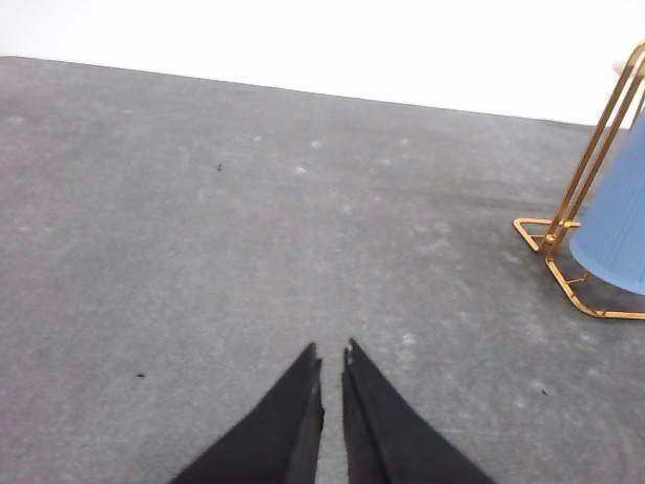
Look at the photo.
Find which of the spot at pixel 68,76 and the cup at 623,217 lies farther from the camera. I think the spot at pixel 68,76.
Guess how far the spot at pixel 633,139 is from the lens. Somewhere near 28.4 centimeters.
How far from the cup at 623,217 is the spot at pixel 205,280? Estimated: 26.6 centimeters.
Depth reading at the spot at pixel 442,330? Estimated at 30.5 centimeters.
